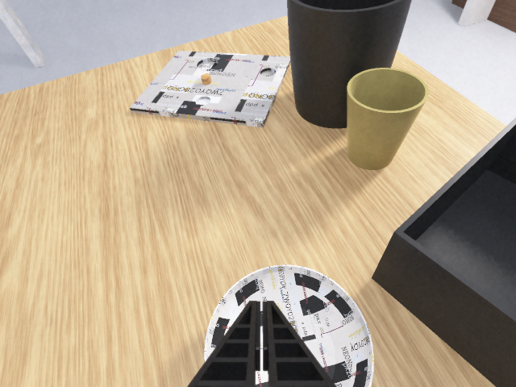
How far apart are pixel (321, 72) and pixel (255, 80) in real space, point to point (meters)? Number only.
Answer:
0.16
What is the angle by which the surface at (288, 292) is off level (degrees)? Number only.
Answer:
46
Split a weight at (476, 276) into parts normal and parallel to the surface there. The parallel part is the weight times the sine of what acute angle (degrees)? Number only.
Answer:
0
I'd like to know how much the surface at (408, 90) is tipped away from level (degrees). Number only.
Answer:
83
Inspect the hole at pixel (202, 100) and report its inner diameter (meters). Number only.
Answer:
0.02
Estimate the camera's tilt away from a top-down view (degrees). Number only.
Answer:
38
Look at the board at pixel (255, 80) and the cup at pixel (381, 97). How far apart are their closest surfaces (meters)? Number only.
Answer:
0.11
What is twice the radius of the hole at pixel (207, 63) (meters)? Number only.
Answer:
0.04
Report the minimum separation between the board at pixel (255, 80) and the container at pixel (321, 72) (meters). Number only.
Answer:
0.03
